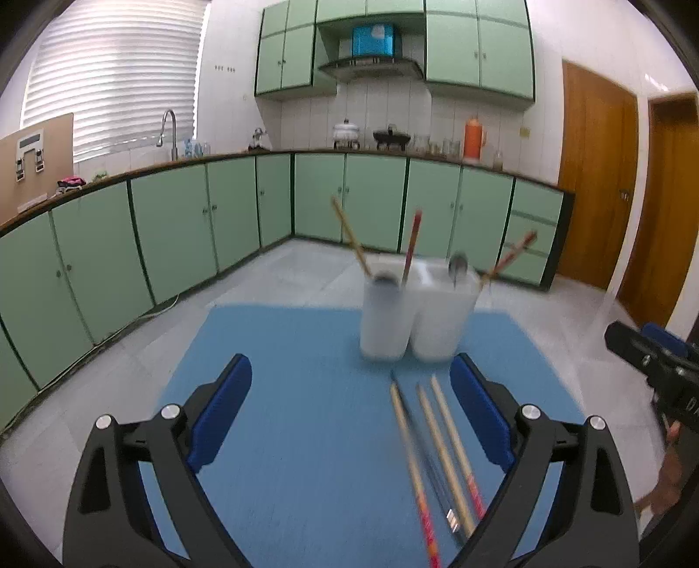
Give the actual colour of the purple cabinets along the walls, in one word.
Green
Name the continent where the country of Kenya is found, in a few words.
Africa
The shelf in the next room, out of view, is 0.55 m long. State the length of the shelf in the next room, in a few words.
0.55 m
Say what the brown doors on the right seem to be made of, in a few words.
Wood
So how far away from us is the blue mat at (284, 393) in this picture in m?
about 0.30 m
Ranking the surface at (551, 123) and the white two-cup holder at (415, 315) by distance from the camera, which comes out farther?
the surface at (551, 123)
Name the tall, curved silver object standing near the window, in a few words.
A kitchen faucet
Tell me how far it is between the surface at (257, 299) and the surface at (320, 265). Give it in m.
about 0.56 m
